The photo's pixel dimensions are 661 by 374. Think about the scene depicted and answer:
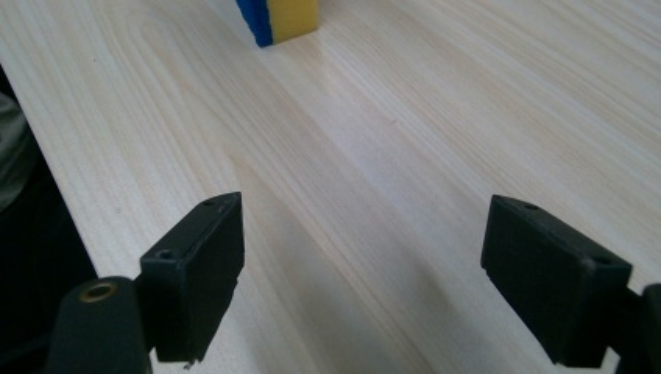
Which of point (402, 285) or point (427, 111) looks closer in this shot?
point (402, 285)

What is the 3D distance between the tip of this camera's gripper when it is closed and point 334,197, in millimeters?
30

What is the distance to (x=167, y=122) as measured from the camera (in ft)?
0.52

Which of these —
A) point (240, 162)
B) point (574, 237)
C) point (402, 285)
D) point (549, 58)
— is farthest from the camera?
point (549, 58)

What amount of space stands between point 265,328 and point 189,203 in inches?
2.36

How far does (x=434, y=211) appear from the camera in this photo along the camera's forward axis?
138mm

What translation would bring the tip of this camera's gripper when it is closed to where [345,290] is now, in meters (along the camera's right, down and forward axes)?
(-0.003, 0.032, 0.014)

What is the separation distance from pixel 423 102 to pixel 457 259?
0.07 metres

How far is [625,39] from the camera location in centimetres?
17.3

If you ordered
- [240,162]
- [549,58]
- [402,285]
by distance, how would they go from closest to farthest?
[402,285] < [240,162] < [549,58]

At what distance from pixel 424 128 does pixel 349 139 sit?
35mm

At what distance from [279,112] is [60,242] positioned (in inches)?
7.52

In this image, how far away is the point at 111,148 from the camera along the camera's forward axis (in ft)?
0.50

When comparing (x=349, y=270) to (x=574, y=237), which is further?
(x=349, y=270)

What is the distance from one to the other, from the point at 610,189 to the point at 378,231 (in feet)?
0.33

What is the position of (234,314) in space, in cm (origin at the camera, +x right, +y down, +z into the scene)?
(-3.5, 4.7, 12.4)

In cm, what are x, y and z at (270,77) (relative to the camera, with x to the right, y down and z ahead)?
(-2.9, -5.4, 16.8)

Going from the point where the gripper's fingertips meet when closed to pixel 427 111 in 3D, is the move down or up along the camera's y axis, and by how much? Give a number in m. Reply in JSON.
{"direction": "up", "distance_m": 0.042}

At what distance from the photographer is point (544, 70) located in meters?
0.17

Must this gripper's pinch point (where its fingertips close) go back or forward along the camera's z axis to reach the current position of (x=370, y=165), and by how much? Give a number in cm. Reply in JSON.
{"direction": "forward", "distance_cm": 3.4}

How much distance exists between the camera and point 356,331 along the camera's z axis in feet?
0.40

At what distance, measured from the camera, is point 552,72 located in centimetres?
16.6

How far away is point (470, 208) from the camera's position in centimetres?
13.8

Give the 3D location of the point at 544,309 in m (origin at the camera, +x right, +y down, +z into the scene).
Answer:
(0.047, 0.027, 0.074)

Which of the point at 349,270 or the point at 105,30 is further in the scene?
the point at 105,30

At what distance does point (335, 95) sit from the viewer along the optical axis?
0.16 metres

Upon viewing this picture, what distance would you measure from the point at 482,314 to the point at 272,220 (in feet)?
0.28
